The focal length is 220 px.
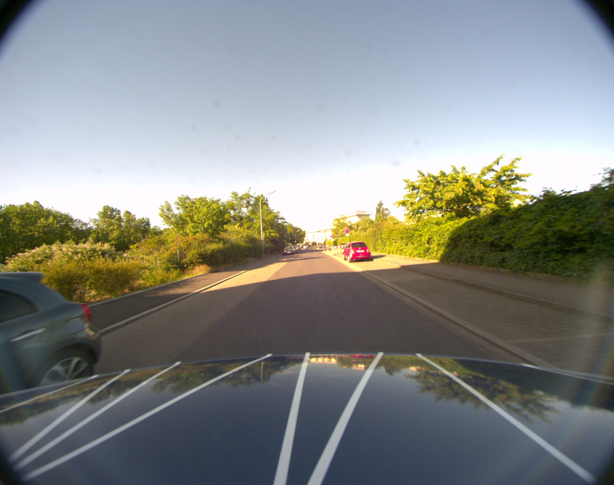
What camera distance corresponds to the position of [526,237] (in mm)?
6193

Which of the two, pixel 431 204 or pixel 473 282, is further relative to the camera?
pixel 431 204

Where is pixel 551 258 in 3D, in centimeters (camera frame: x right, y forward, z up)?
(646, 573, -36)

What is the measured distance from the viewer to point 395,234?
16.9 meters

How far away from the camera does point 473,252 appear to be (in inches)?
338

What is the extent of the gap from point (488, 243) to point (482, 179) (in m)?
5.75

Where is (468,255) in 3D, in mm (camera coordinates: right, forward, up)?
(6476, 8686, -438)

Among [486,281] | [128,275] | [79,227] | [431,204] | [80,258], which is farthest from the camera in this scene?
[79,227]

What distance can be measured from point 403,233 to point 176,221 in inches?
1267

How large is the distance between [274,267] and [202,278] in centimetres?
575

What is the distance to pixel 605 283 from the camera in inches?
186

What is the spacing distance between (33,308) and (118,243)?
95938mm

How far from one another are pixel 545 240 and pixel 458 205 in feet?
19.8

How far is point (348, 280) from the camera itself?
928cm

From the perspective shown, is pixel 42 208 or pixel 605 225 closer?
pixel 605 225

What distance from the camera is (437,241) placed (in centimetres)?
1036

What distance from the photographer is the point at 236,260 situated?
18764 mm

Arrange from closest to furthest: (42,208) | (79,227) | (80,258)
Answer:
(80,258), (42,208), (79,227)

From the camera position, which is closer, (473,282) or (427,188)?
(473,282)

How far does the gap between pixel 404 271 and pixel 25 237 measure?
80.2 meters

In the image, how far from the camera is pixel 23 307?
2.14m

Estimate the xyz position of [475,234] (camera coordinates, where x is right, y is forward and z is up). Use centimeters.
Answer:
(631, 813, 41)

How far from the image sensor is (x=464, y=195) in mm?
10203
